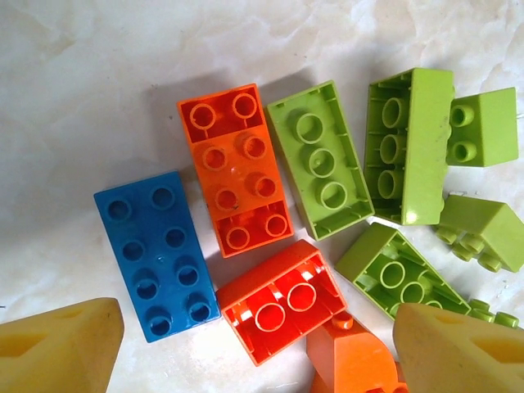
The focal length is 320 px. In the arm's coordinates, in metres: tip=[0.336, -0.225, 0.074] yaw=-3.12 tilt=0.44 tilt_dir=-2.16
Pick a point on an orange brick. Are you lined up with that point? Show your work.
Orange brick: pixel (352, 360)
Spot straight below the gripper: (226, 260)
Gap right in the image ≈ 0.049 m
Gap up in the image ≈ -0.039 m
Image right, in the arm's axes = (cos(yaw), sin(yaw)) = (cos(-3.12), sin(-3.12)) = (-1.000, -0.022)
Image up, in the arm's axes = (-sin(yaw), cos(yaw)) = (0.022, -1.000)
Move = gap right × image right + gap up × image up = 0.049 × (-1.000, -0.022) + (-0.039) × (0.022, -1.000) = (-0.050, 0.038) m
Goal = tip + move = (0.336, -0.225) + (-0.050, 0.038) = (0.286, -0.187) m
Distance to move = √((-0.050)² + 0.038²) = 0.063 m
Lined up (within 0.02 m)? 0.063 ≥ 0.02, so no
